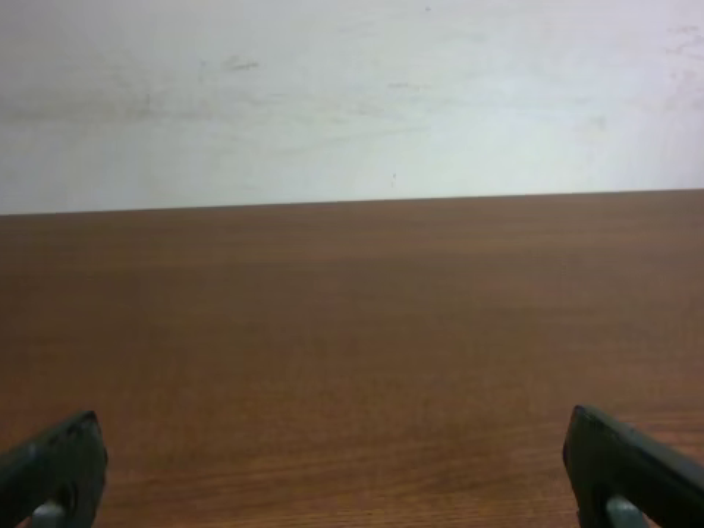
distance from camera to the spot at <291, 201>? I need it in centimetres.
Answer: 62.2
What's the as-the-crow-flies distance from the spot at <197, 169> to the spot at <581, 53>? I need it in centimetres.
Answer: 48.8
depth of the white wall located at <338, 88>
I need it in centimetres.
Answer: 56.3
